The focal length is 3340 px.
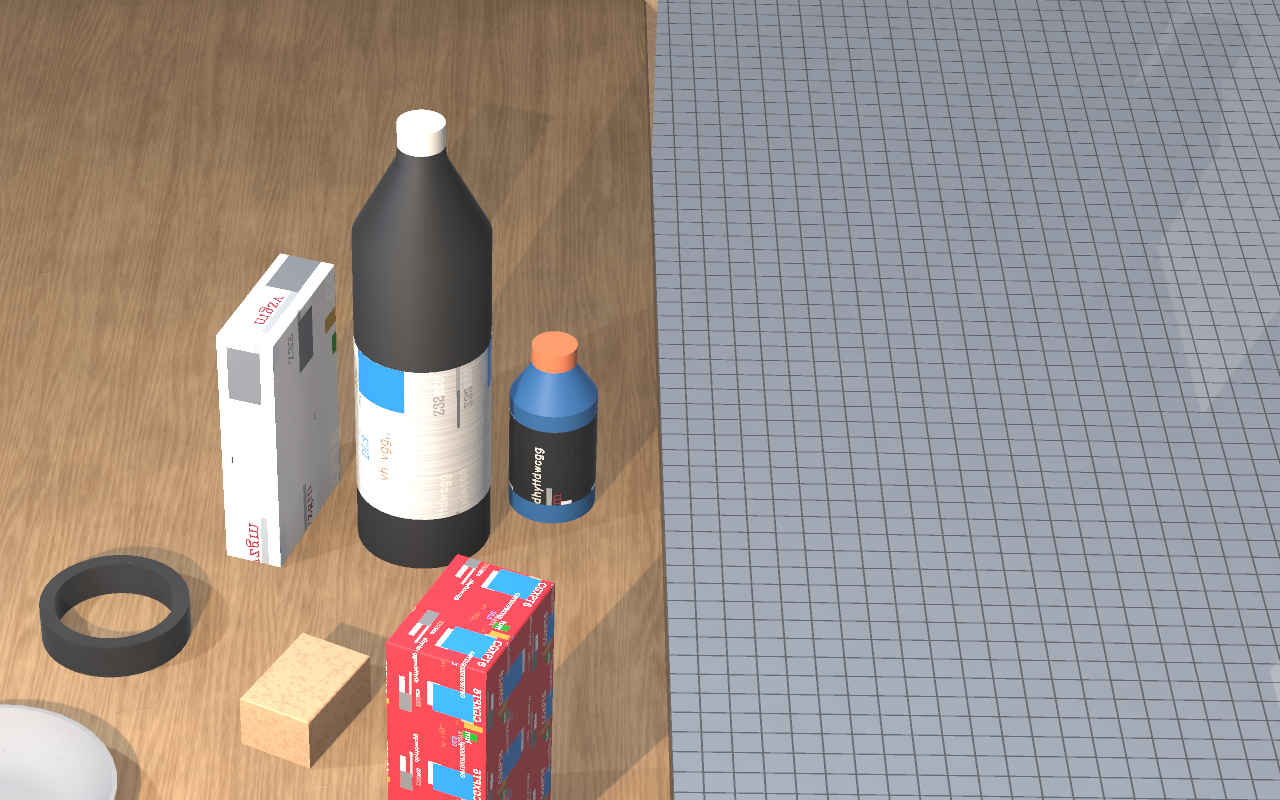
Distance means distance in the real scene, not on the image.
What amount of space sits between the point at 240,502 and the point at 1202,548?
4.494ft

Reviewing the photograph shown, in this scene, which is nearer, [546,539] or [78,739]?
[78,739]

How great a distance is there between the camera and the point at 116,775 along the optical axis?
1967 millimetres

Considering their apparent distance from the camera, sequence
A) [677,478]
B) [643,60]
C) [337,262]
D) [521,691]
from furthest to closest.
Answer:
1. [677,478]
2. [643,60]
3. [337,262]
4. [521,691]

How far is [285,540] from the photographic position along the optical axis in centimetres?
217.7

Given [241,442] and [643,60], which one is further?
[643,60]

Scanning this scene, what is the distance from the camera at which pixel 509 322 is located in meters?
2.426

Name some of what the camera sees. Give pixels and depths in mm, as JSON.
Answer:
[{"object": "box", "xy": [305, 700], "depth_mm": 2014}]

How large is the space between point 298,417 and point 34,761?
0.292m

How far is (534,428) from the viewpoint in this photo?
7.175 feet

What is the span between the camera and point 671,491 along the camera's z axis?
10.867ft

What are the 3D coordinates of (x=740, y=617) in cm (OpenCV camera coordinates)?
(9.5, 20.5, 315.1)

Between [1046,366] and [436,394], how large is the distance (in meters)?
1.515

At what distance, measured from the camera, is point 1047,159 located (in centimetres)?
386.8

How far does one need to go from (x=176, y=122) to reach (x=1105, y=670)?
1035 millimetres

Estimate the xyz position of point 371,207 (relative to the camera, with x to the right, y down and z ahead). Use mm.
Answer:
(-166, -119, 2066)

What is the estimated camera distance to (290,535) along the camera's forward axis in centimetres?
218.4

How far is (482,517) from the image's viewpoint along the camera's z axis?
7.185ft
